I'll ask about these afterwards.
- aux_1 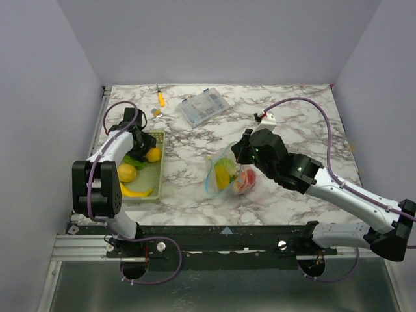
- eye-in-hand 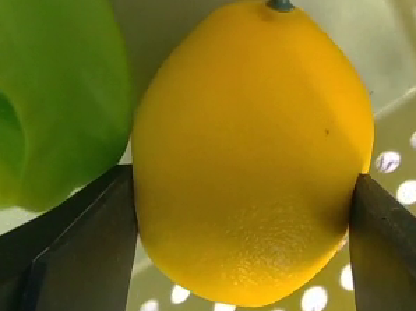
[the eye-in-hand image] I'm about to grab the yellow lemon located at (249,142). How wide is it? 0.068 m
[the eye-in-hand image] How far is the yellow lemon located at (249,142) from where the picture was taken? 0.118 m
